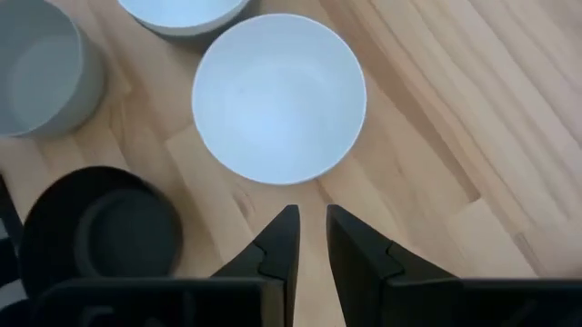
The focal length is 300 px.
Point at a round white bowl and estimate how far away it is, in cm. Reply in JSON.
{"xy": [279, 99], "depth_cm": 33.0}
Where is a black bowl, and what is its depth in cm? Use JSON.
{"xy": [102, 225], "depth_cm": 34.1}
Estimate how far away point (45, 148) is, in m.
0.364
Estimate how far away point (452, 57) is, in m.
0.336
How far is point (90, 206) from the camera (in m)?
0.337
